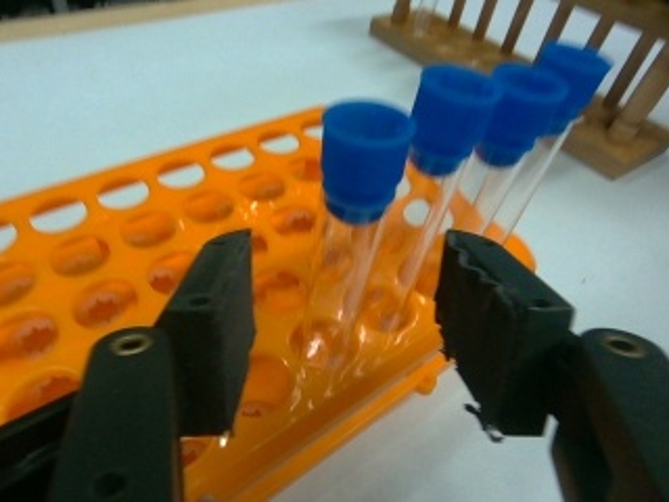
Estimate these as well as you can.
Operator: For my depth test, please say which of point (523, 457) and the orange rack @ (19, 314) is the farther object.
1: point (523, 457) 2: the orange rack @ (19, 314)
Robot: 1
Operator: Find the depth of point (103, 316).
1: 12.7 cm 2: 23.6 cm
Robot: 1
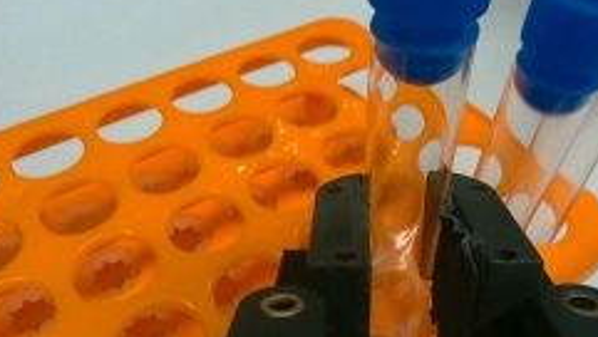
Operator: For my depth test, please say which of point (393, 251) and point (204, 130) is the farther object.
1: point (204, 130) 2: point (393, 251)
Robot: 1
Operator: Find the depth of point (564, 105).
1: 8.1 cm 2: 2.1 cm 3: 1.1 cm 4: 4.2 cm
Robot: 1
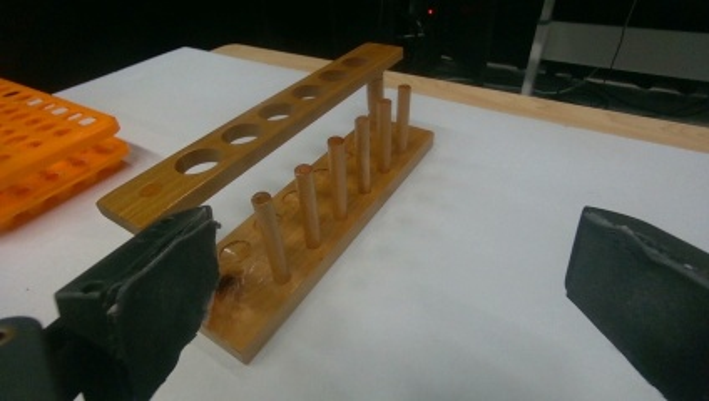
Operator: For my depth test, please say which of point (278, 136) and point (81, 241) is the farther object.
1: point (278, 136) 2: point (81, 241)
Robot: 2
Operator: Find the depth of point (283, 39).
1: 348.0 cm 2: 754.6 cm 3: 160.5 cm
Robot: 3
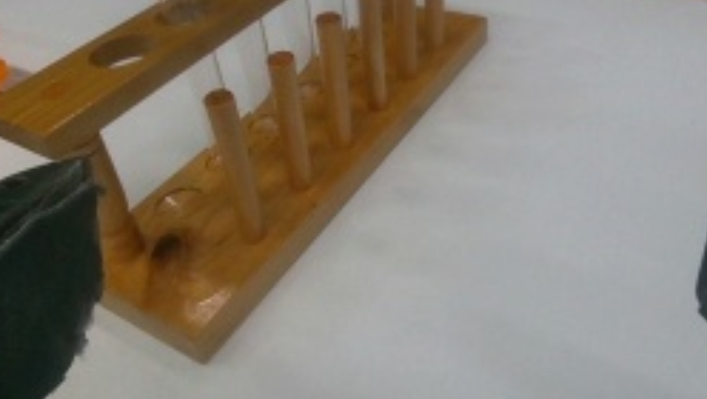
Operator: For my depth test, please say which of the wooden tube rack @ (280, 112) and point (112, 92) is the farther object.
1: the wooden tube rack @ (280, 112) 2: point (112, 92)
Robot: 1
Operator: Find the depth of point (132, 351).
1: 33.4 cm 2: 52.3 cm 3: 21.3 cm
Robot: 3
